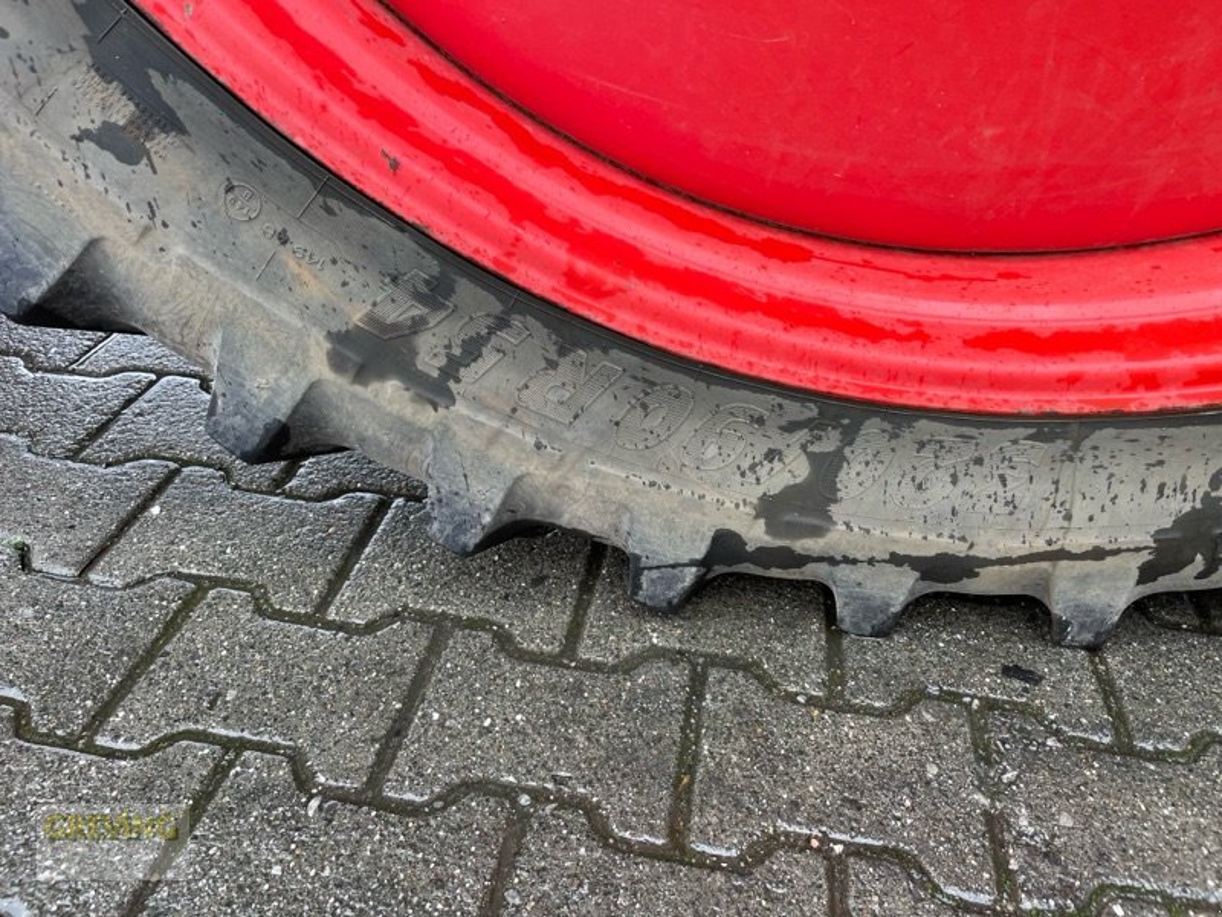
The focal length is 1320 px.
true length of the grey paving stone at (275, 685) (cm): 19
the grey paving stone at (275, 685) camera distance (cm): 94
